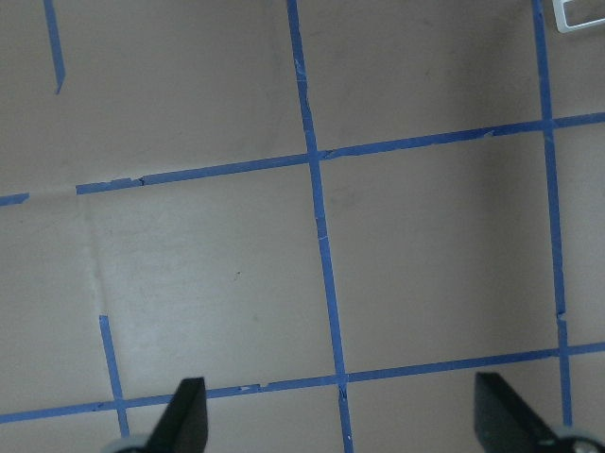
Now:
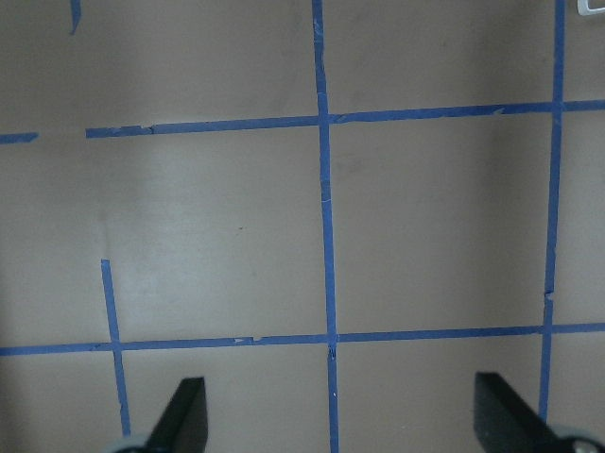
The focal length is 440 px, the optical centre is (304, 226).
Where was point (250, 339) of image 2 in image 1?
[257, 386]
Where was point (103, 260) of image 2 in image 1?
[101, 317]
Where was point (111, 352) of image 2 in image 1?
[115, 411]
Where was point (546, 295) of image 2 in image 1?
[558, 316]
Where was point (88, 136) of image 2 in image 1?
[79, 192]
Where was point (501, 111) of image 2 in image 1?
[491, 134]
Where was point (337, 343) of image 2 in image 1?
[348, 384]
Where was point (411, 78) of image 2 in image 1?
[397, 109]
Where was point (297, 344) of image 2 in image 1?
[306, 388]
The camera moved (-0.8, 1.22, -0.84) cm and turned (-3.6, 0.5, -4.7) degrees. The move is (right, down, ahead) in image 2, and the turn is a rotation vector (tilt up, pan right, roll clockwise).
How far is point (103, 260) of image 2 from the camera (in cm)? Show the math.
In image 1: (101, 317)
Lens distortion: small
With the camera's turn undone = (101, 317) rotated by (3.6, -0.5, 4.7) degrees = (93, 272)
Shift in y = 272 − 260 = 12 px
Pixels from centre = 272 − 226 = 46 px
Depth = (focal length × move down − pixels from centre × move ahead) / shift = (440 × 1.22 − 46 × (-0.84)) / 12 = (536.8 − (-38.64)) / 12 = 575.44 / 12 = 48.0 cm
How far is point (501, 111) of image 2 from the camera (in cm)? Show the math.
In image 1: (491, 134)
Lens distortion: small
With the camera's turn undone = (491, 134) rotated by (3.6, -0.5, 4.7) degrees = (497, 121)
Shift in y = 121 − 111 = 10 px
Pixels from centre = 121 − 226 = -105 px
Depth = (focal length × move down − pixels from centre × move ahead) / shift = (440 × 1.22 − (-105) × (-0.84)) / 10 = (536.8 − 88.2) / 10 = 448.6 / 10 = 44.9 cm
